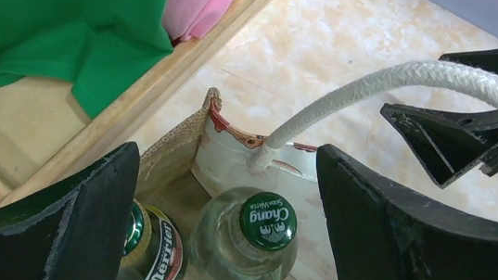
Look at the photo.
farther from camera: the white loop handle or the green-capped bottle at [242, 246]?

green-capped bottle

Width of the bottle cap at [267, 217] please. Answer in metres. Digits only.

0.026

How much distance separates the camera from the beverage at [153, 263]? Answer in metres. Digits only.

0.177

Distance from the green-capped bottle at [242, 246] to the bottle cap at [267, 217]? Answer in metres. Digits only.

0.022

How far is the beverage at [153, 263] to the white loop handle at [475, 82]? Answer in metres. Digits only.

0.156

